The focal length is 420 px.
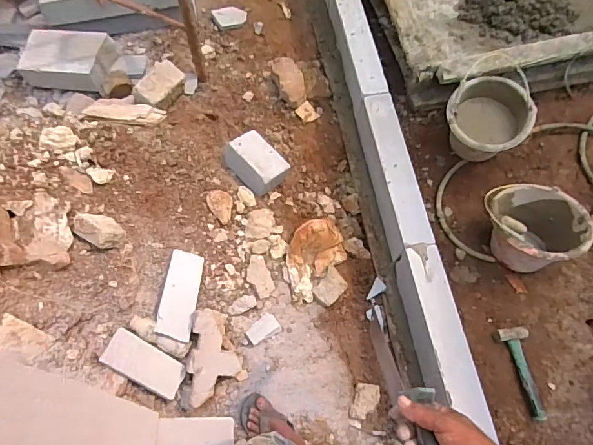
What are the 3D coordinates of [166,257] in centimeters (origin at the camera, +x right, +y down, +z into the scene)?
(-41.0, 11.3, 127.7)

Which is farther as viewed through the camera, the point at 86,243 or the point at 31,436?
the point at 86,243

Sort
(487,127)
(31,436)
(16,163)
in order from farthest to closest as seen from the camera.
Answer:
1. (487,127)
2. (16,163)
3. (31,436)

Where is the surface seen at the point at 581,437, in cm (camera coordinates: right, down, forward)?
(89.6, 68.5, 133.5)

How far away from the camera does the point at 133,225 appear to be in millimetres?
1251

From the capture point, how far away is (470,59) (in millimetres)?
1720

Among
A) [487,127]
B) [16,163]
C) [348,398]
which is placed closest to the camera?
[16,163]

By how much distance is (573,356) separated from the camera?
4.700ft

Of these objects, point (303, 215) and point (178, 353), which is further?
point (303, 215)

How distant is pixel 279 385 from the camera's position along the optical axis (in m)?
1.258

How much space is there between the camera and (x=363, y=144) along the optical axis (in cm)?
169.9

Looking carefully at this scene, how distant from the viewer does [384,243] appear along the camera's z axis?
5.208ft

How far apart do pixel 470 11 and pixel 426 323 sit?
1651 millimetres

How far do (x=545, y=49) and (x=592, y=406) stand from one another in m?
1.408

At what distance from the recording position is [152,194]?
4.341ft

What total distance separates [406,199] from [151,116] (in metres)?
0.961

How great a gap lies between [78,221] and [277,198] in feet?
2.359

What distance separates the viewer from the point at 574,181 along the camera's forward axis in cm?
175.8

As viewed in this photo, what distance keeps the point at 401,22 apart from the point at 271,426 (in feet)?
5.311

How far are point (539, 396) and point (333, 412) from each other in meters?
0.685

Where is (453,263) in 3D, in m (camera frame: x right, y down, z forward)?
(0.588, 0.160, 1.607)

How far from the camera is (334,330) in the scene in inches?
57.40

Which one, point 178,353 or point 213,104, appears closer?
point 178,353
